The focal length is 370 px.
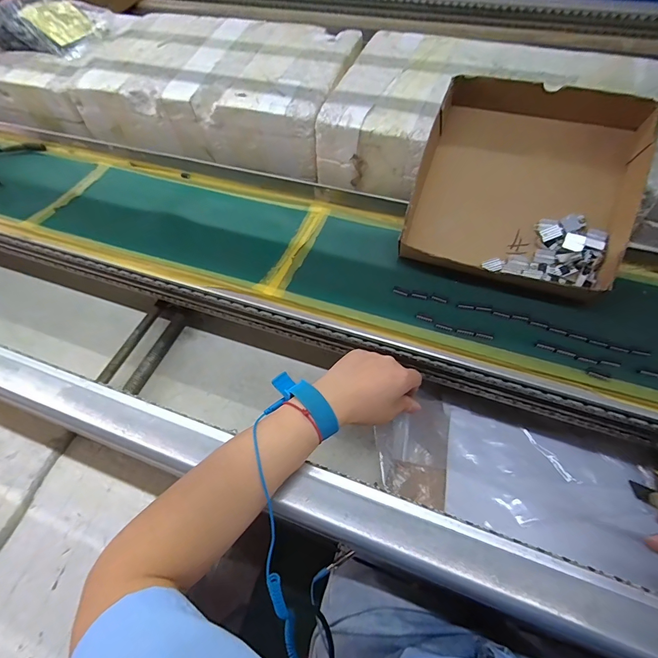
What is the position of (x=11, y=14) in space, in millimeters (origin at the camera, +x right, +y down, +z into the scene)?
(-602, -592, 733)

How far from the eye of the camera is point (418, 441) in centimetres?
42.9

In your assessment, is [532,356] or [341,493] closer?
[341,493]

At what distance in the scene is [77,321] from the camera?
589mm

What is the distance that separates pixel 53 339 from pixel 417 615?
2.065 ft

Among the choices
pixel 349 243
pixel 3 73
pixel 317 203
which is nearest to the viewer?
pixel 349 243

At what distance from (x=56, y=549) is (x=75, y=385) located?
30.5 cm

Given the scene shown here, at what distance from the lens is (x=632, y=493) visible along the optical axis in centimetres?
41.3

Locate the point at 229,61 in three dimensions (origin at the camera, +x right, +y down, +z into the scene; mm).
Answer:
(-174, -465, 680)

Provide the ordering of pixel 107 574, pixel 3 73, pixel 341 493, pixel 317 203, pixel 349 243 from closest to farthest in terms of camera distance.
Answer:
pixel 107 574
pixel 341 493
pixel 349 243
pixel 317 203
pixel 3 73

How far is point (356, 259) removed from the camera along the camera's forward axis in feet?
1.560

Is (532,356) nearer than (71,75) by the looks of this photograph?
Yes

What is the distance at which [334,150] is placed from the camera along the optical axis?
587mm

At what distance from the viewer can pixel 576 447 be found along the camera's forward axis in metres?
0.441

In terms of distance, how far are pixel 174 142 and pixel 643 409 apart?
77.7 cm

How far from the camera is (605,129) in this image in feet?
1.543

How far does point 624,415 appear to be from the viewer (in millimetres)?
366

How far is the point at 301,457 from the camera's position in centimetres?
32.1

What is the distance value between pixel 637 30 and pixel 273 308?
1131mm

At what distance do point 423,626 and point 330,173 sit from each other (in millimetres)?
629

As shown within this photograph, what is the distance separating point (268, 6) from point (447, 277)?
1.184 m

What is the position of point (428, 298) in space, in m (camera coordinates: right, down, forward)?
(0.115, -0.034, 0.440)
